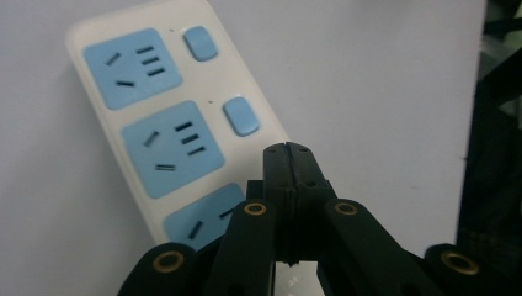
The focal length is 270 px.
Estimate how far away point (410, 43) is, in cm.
19.5
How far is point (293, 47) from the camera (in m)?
0.18
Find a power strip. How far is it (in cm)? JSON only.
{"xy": [191, 125], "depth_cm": 11.7}
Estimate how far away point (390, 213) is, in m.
0.16
